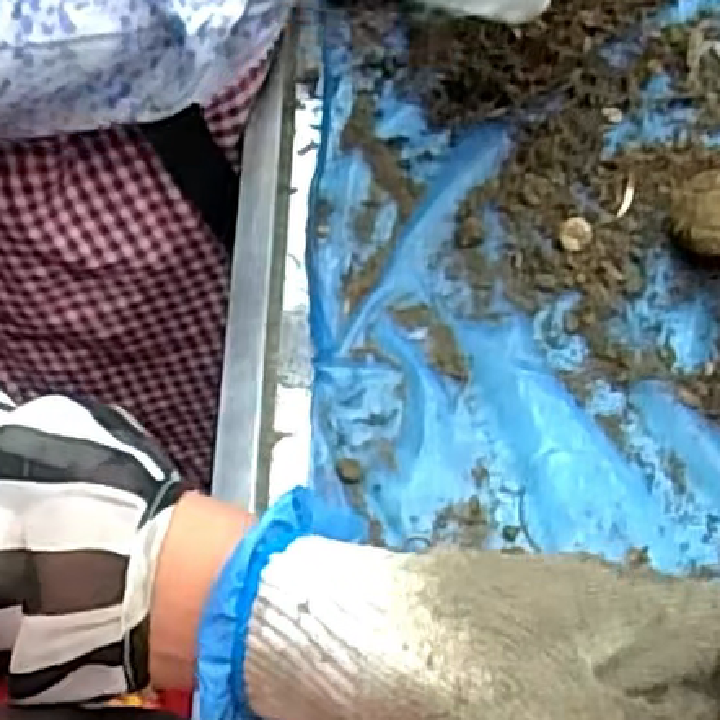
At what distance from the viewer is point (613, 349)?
541 mm

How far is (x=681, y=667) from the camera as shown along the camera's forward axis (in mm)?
273

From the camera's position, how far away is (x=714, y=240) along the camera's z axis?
21.23 inches

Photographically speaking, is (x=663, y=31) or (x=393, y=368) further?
(x=663, y=31)

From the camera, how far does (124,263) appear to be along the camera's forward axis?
0.616 m

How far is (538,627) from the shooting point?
264mm

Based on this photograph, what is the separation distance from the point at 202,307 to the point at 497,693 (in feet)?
1.454

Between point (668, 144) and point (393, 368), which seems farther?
point (668, 144)

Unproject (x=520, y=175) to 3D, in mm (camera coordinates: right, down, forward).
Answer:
(88, -99, 604)

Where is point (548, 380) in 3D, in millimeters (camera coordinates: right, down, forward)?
(93, 10, 533)

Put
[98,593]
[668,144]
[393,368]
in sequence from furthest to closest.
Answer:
1. [668,144]
2. [393,368]
3. [98,593]

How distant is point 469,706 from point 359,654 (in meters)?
0.032

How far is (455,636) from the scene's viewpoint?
0.262m

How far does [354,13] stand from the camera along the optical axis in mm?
680

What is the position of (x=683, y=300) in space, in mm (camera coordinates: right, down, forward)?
(166, -30, 557)

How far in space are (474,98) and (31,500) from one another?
1.342 feet

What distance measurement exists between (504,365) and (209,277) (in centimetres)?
19.7

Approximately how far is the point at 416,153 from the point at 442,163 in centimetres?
1.7

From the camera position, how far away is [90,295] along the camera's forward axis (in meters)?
0.633

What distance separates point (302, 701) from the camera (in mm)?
286

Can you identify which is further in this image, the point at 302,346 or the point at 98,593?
the point at 302,346

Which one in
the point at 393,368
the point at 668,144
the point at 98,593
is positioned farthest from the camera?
the point at 668,144

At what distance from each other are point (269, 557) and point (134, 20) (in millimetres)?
257
